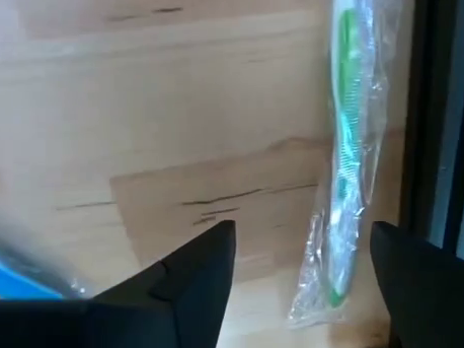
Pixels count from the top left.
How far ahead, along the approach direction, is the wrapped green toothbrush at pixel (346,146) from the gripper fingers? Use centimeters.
The wrapped green toothbrush at pixel (346,146) is 2 cm ahead.
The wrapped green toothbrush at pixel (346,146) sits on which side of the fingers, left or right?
Easy: right.
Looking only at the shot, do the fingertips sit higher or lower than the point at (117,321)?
The fingertips are higher in the shot.
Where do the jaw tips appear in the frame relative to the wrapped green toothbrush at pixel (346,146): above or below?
In the frame, the jaw tips are below the wrapped green toothbrush at pixel (346,146).
